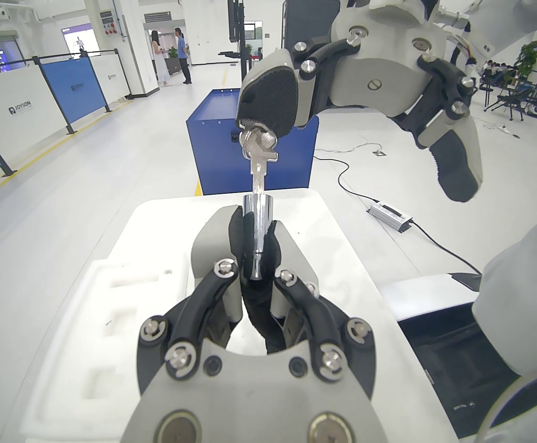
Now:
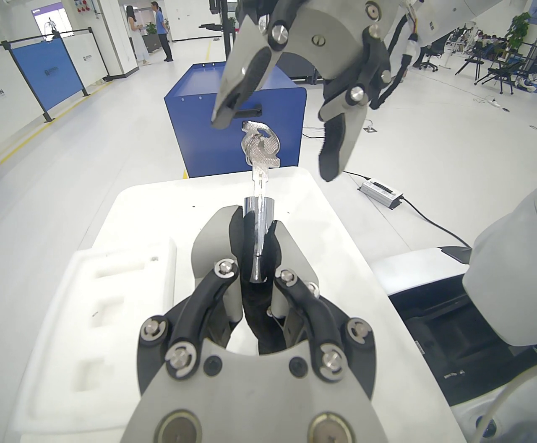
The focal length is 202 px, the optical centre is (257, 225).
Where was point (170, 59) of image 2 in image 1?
[189, 82]
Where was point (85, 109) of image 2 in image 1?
[106, 124]
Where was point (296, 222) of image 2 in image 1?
[306, 243]
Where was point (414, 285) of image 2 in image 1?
[423, 312]
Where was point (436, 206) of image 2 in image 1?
[446, 231]
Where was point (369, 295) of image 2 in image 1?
[377, 319]
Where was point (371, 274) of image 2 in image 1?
[380, 298]
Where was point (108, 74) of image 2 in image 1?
[130, 92]
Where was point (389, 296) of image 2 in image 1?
[398, 322]
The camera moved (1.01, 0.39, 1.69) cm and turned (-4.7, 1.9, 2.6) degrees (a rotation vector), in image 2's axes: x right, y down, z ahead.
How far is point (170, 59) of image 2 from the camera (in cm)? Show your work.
Match in image 1: (189, 82)
Lens distortion: too large to triangulate
Depth ≈ 568.4 cm
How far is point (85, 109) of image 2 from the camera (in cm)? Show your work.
Match in image 1: (106, 124)
Lens distortion: too large to triangulate
Depth ≈ 324.4 cm
